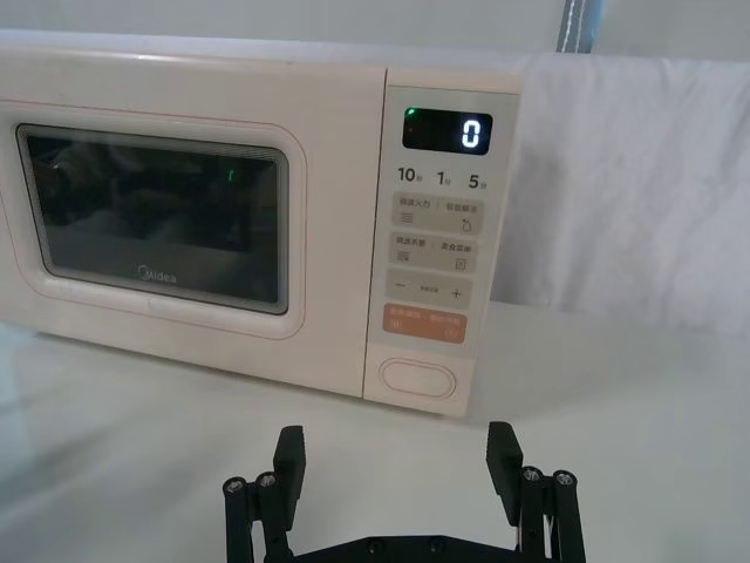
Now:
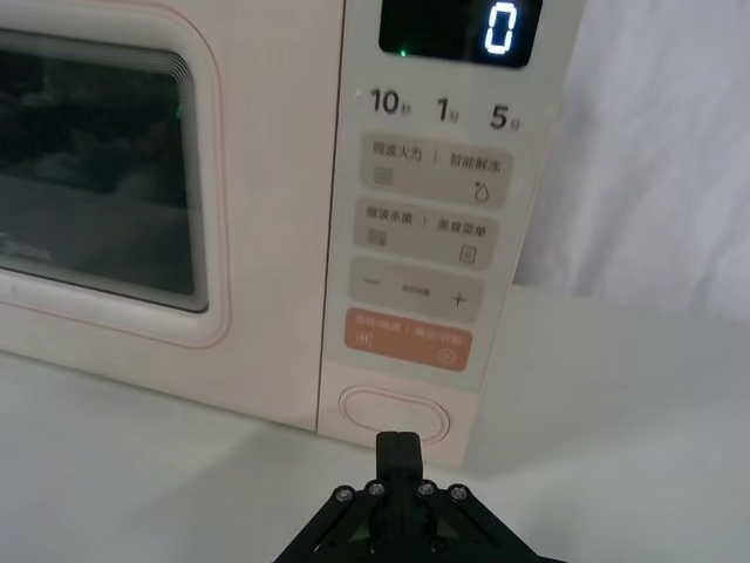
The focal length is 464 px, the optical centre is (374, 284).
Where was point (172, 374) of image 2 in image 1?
[259, 361]
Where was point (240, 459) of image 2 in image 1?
[309, 418]
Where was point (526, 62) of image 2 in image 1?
[487, 151]
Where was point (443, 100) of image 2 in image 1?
[441, 173]
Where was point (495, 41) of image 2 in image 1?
[468, 140]
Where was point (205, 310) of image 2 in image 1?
[286, 312]
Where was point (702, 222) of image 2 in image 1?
[657, 247]
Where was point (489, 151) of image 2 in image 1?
[469, 201]
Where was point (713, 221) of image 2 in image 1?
[665, 246]
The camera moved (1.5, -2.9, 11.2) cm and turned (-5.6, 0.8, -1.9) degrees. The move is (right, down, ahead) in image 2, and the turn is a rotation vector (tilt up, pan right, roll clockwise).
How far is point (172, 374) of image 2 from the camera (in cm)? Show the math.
Same point in image 1: (259, 361)
Lens distortion: small
Corrected for the turn = (259, 361) rotated by (5.6, -0.8, 1.9) degrees = (252, 311)
Shift in x = 252 - 172 = 80 px
Pixels from centre = 252 - 374 = -122 px
Depth = (focal length × move right - pixels from centre × move ahead) / shift = (464 × 1.5 - (-122) × 11.2) / 80 = (696 - (-1366.4)) / 80 = 2062.4 / 80 = 25.8 cm
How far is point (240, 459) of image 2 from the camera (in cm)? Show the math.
Same point in image 1: (309, 418)
Lens distortion: small
Corrected for the turn = (309, 418) rotated by (5.6, -0.8, 1.9) degrees = (300, 368)
Shift in y = 368 - 459 = -91 px
Pixels from centre = 368 - 284 = 84 px
Depth = (focal length × move down - pixels from centre × move ahead) / shift = (464 × (-2.9) - 84 × 11.2) / (-91) = (-1345.6 - 940.8) / (-91) = -2286.4 / (-91) = 25.1 cm
